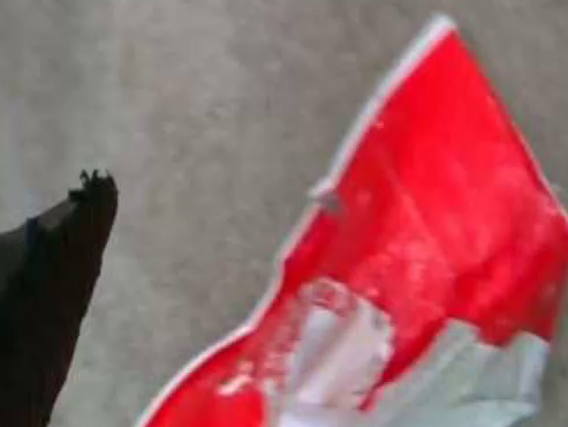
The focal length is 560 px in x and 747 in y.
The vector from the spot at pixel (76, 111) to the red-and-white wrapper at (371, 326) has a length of 17.0 centimeters.
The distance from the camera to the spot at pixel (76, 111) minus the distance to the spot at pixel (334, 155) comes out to 5.3 centimeters.
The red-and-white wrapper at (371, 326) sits 15.8 centimeters from the camera.
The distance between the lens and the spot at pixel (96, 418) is 24.8 centimeters.
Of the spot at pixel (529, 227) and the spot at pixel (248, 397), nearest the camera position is the spot at pixel (529, 227).
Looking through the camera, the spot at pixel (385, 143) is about 17.7 centimeters away.
